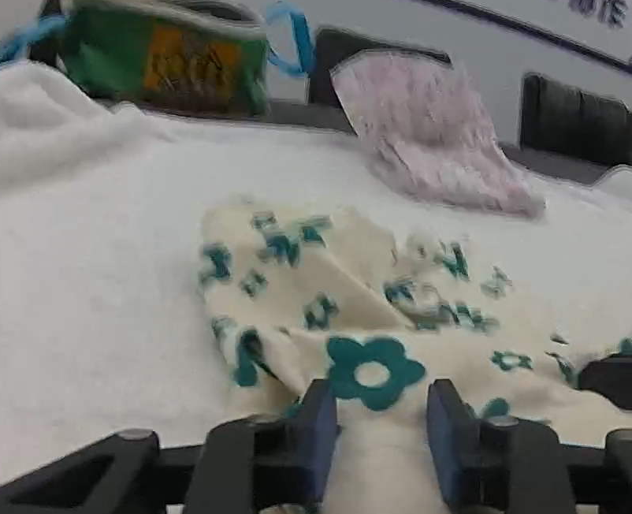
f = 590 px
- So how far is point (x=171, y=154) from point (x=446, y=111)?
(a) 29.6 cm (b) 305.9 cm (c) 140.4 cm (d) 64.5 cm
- (a)
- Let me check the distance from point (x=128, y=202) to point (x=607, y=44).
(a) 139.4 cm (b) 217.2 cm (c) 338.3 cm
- (c)
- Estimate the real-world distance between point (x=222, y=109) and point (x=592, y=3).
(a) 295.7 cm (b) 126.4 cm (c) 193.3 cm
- (a)
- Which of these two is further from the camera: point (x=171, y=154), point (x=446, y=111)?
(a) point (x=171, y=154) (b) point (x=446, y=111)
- (b)
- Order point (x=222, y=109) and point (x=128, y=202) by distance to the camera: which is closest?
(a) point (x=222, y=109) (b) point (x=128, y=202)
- (b)
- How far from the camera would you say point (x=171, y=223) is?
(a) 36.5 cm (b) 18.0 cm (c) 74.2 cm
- (a)
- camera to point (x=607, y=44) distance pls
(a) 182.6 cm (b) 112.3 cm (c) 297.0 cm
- (c)
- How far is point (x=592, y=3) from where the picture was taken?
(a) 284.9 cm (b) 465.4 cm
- (a)
